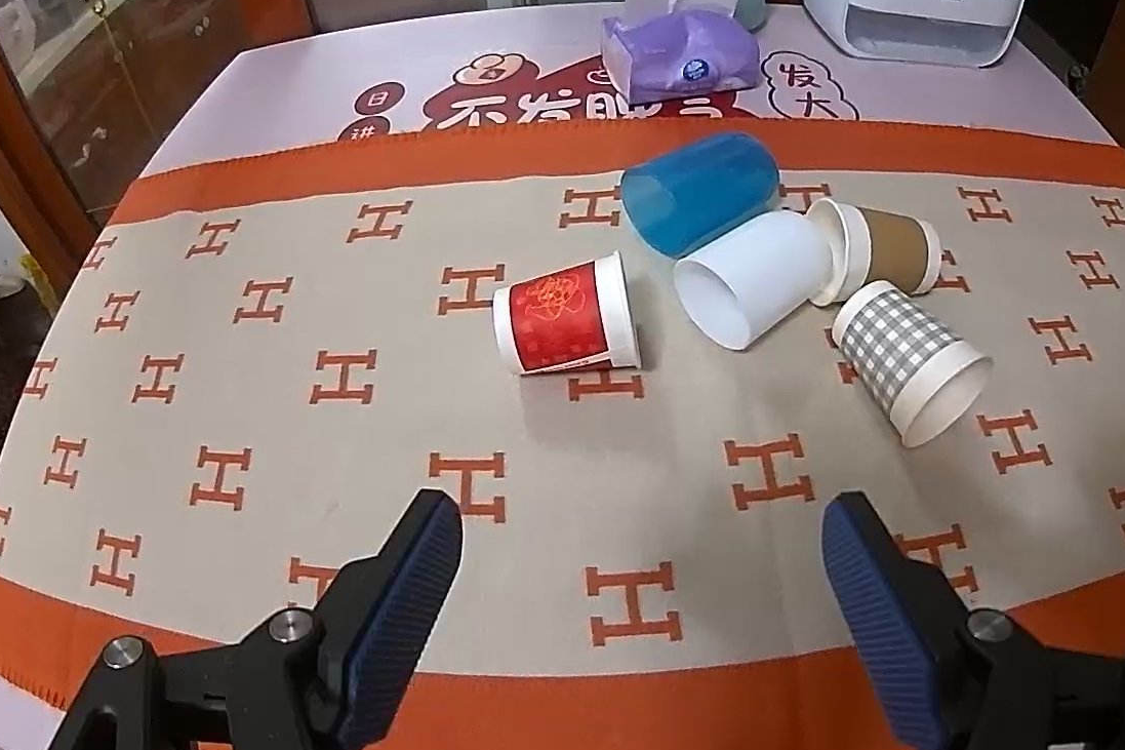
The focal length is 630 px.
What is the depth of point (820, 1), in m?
0.67
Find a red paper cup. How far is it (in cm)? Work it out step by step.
Pixel: (569, 327)
Endpoints: (495, 335), (629, 309)
Size in pixels = √((629 − 495)² + (335 − 309)²) = 136 px
Real size ≈ 8.1 cm
Distance = focal length × real size / size in pixels = 630 × 8.1 / 136 = 37.5 cm
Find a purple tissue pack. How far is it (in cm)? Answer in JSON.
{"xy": [679, 52], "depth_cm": 57.4}
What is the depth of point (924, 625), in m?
0.08
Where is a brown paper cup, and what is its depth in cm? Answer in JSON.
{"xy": [879, 250], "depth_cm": 39.7}
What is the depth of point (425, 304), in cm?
44.2
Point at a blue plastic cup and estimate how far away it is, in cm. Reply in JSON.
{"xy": [699, 191], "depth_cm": 43.6}
